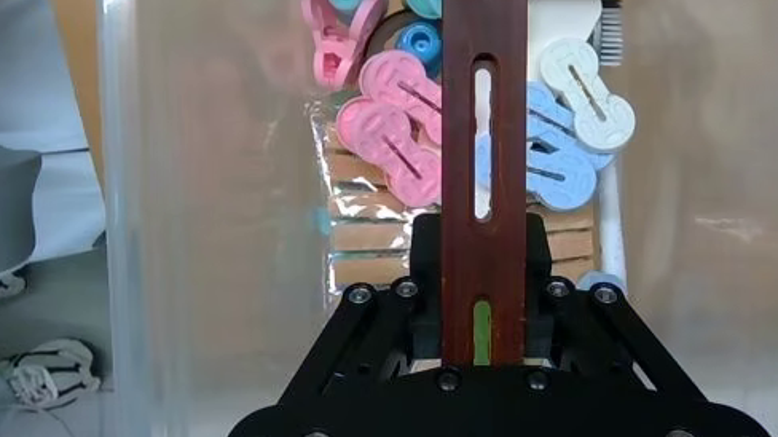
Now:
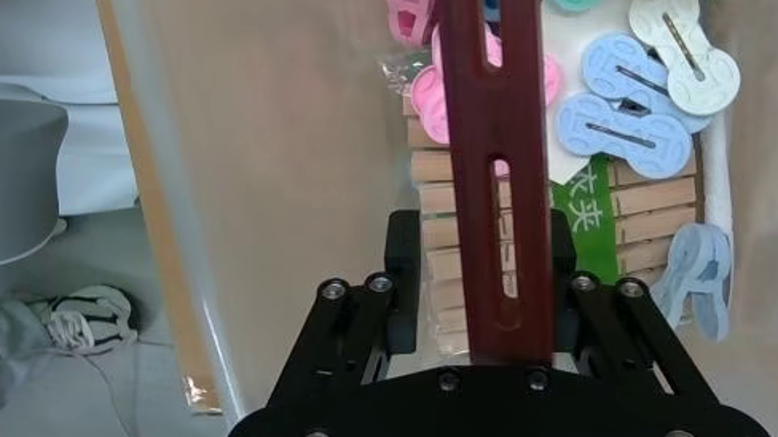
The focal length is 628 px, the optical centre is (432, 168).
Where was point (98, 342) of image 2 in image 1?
[61, 392]
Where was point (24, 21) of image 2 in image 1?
[0, 85]
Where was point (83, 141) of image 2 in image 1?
[54, 184]
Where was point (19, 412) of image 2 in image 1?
out of view
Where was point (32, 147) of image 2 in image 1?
[20, 181]
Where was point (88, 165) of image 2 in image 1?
[53, 212]
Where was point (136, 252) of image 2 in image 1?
[95, 302]
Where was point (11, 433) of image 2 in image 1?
out of view
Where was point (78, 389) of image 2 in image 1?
out of view
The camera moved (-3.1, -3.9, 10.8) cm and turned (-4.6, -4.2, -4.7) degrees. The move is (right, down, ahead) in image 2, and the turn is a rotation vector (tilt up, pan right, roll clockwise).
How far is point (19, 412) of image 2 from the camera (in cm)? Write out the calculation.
Same point in image 1: out of view, so can't triangulate
Depth by eye ≈ 116.6 cm
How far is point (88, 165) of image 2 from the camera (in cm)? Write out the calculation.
Same point in image 1: (53, 212)
Lens distortion: small
Corrected for the turn = (53, 212) rotated by (4.6, 4.2, 4.7) degrees = (113, 133)
Disparity in y = 133 − 165 = -32 px
Pixels from centre = 133 − 168 = -35 px
Depth = (focal length × move down − pixels from centre × move ahead) ÷ disparity = (628 × (-3.9) − (-35) × 10.8) ÷ (-32) = (-2449.2 − (-378)) ÷ (-32) = -2071.2 ÷ (-32) = 64.7 cm
